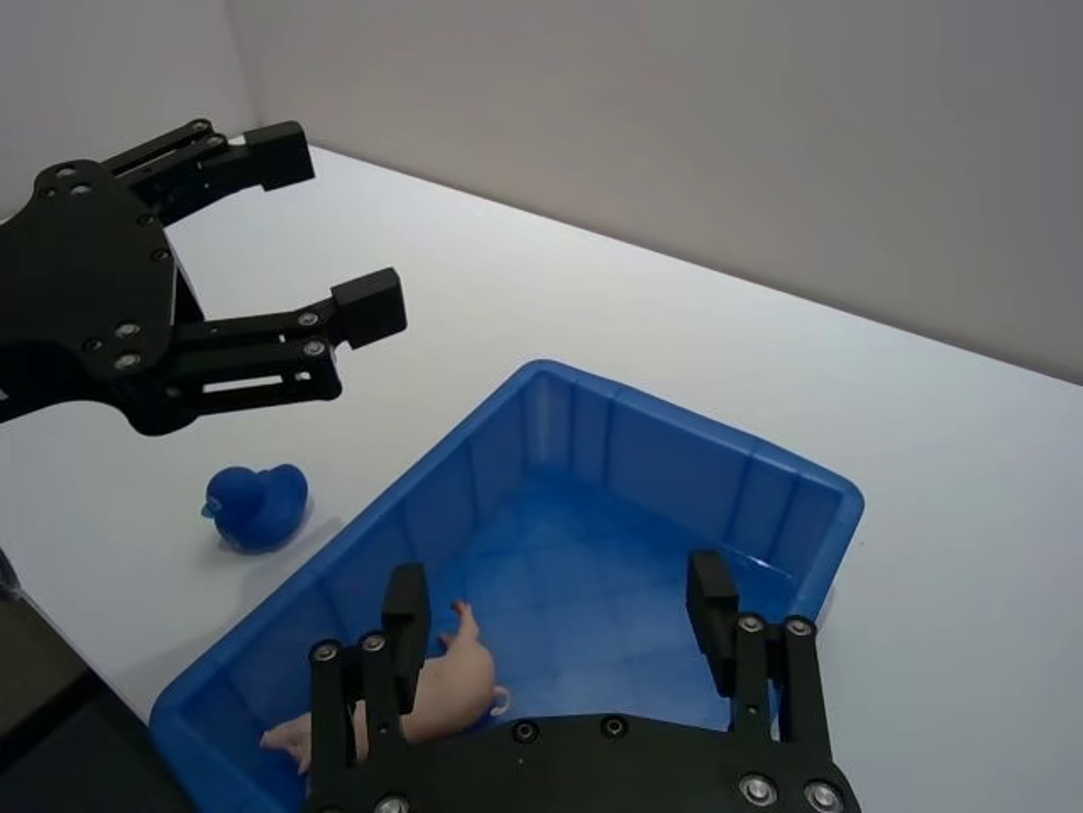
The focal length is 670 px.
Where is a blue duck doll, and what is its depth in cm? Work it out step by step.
Location: (259, 505)
Edge pixels: (202, 508), (307, 508)
Size in the image = 307 − 202 = 105 px
True size ≈ 5.2 cm
Depth = focal length × true size / size in the image = 670 × 5.2 / 105 = 33.2 cm
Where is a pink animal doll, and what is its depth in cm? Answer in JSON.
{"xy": [444, 695], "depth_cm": 26.2}
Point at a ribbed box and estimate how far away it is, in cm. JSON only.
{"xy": [694, 425], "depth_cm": 32.1}
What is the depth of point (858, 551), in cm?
35.1
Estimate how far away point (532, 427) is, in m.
0.37
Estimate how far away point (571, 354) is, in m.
0.48
